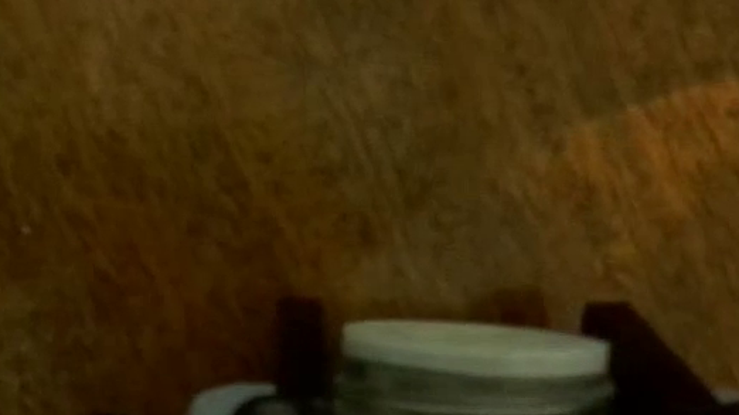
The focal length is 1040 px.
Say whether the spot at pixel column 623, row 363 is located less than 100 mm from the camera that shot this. No
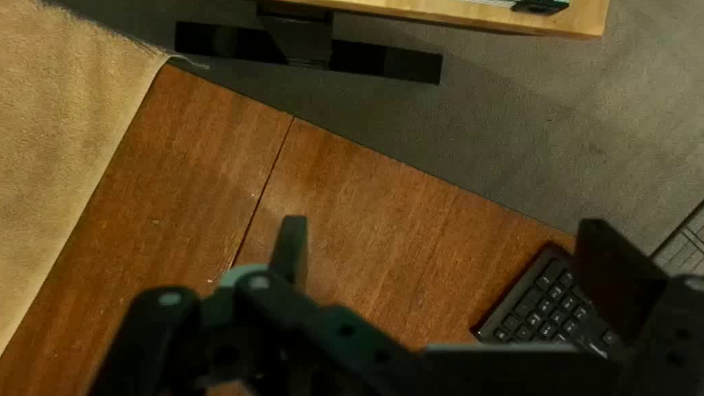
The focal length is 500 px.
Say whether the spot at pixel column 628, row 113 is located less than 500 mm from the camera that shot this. No
